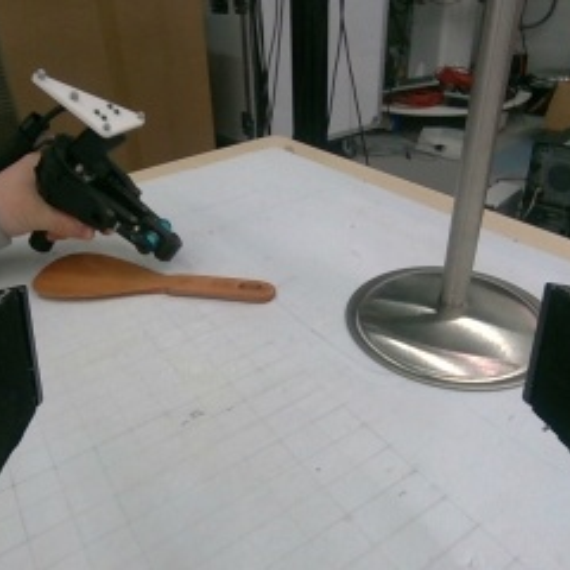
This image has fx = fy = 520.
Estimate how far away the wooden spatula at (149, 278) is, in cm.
48.1
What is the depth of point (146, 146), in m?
2.20
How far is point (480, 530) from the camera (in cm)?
24.4
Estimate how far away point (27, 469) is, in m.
0.30
